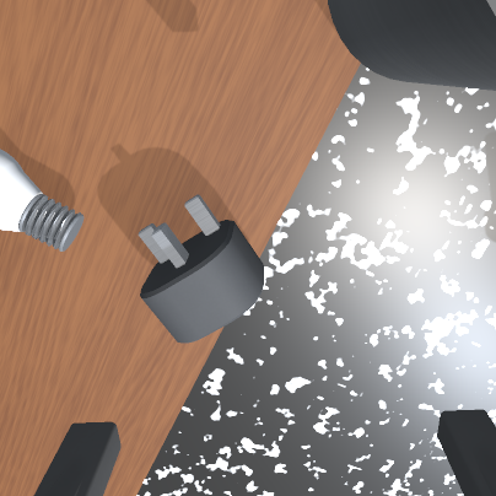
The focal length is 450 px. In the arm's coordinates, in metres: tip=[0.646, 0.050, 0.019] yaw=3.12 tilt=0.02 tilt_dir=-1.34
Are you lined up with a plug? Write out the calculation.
Plug: at (200, 275)
Where the gripper would land: (272, 238)
Gap right in the picture ≈ -0.025 m
Gap up in the picture ≈ 0.004 m
Picture right, in the arm's axes = (cos(yaw), sin(yaw)) = (cos(3.12), sin(3.12)) = (-1.000, 0.022)
Picture up, in the arm's axes = (-sin(yaw), cos(yaw)) = (-0.022, -1.000)
Move = gap right × picture right + gap up × picture up = -0.025 × (-1.000, 0.022) + 0.004 × (-0.022, -1.000) = (0.025, -0.005) m
Target = tip + move = (0.646, 0.050) + (0.025, -0.005) = (0.671, 0.045) m
Distance to move = √(0.025² + (-0.005)²) = 0.025 m
Lined up (within 0.02 m)? 0.025 ≥ 0.02, so no
